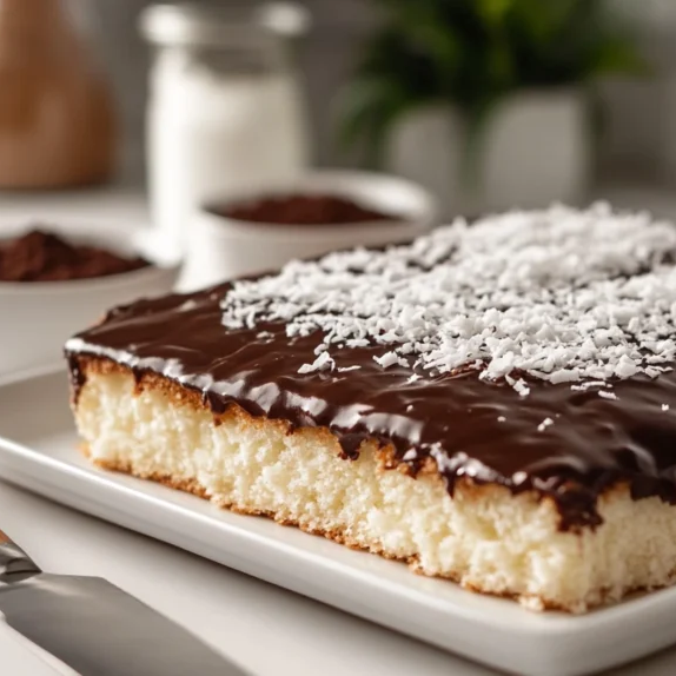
**Question:** Seen from the camera, which is farther off, the chocolate glaze topping at pixel (580, 423) or the white plant pot at pixel (507, 154)? Use a full sentence.
**Answer:** Out of the chocolate glaze topping at pixel (580, 423) and the white plant pot at pixel (507, 154), the one further from the camera is the white plant pot.

**Question:** length the white plant pot at pixel (507, 154) please
Report lengths in meters. Use a full sentence.
**Answer:** The span of the white plant pot at pixel (507, 154) along its longest direction is 0.107 meters.

